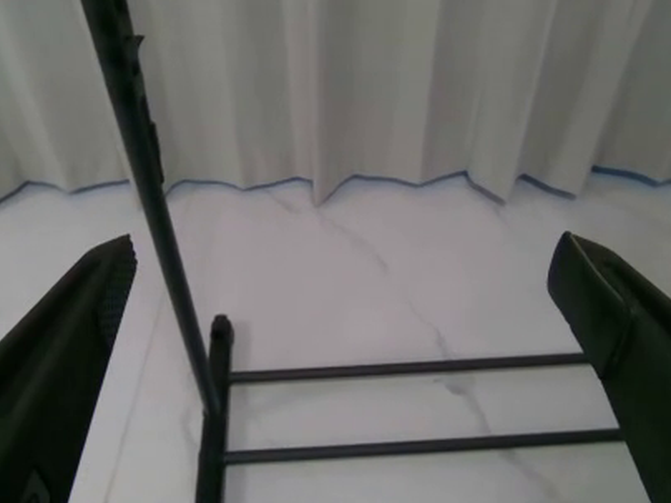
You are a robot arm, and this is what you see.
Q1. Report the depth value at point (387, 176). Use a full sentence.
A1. Relative to the camera, point (387, 176) sits at a depth of 131.9 centimetres.

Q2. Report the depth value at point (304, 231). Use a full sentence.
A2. Relative to the camera, point (304, 231) sits at a depth of 118.7 centimetres.

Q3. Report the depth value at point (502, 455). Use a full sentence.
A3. Relative to the camera, point (502, 455) sits at a depth of 80.6 centimetres.

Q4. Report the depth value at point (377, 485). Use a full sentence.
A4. Relative to the camera, point (377, 485) sits at a depth of 76.5 centimetres.

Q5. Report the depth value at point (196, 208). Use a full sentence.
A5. Relative to the camera, point (196, 208) sits at a depth of 124.4 centimetres.

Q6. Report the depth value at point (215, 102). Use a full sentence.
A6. Relative to the camera, point (215, 102) sits at a depth of 116.6 centimetres.

